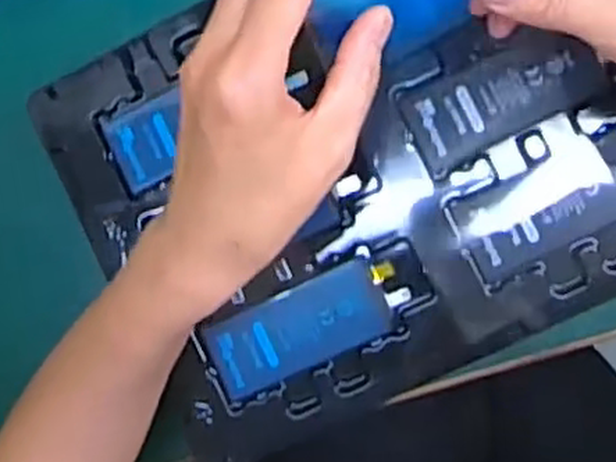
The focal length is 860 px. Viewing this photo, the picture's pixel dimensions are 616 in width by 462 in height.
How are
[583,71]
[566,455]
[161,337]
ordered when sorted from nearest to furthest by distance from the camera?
[161,337] < [583,71] < [566,455]

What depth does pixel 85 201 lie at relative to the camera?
0.474 m

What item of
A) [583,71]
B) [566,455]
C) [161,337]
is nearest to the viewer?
[161,337]

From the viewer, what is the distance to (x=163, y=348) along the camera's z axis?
37.0cm

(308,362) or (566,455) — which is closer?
(308,362)

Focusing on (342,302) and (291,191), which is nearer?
(291,191)

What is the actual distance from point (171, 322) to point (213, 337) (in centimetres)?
10.5

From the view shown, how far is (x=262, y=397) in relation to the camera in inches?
17.99

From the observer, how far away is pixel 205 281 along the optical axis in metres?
0.336

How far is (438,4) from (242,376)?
0.217m

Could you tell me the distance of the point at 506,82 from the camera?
1.435 feet

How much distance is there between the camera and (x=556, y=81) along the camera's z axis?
1.420ft

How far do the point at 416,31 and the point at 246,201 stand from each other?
0.551 feet

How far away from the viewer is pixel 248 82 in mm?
294

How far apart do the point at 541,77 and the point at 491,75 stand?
0.081 ft

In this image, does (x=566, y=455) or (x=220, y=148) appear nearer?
(x=220, y=148)

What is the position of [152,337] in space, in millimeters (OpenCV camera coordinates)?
(-65, 45, 361)

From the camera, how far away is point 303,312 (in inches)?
17.77

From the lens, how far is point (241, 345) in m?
0.457

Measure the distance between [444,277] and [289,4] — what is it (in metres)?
0.194

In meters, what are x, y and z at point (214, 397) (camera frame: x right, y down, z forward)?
(-0.049, 0.087, 0.454)

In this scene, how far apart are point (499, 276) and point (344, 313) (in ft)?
0.267

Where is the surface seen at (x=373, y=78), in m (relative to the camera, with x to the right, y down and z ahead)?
(0.025, -0.059, 0.335)
